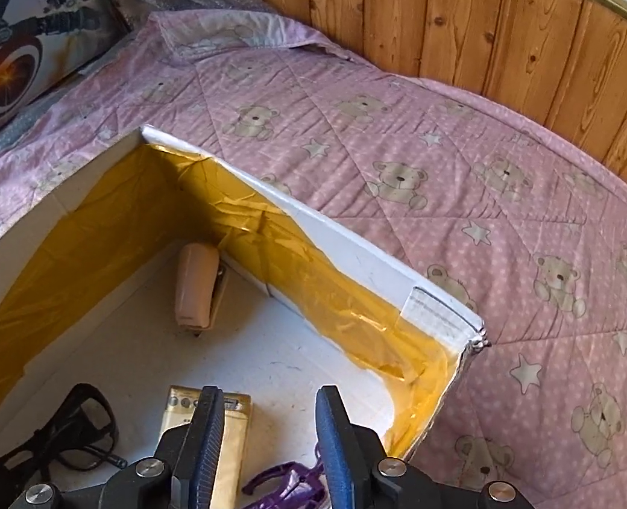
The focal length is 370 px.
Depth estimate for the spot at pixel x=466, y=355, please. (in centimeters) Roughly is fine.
12 cm
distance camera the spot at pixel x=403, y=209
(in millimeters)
326 mm
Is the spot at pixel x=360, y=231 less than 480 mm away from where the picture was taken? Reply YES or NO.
YES
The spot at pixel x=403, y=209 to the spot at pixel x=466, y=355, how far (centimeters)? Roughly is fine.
22 cm
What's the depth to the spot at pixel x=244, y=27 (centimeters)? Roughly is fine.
50 cm
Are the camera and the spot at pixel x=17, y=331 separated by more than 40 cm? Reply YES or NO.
NO
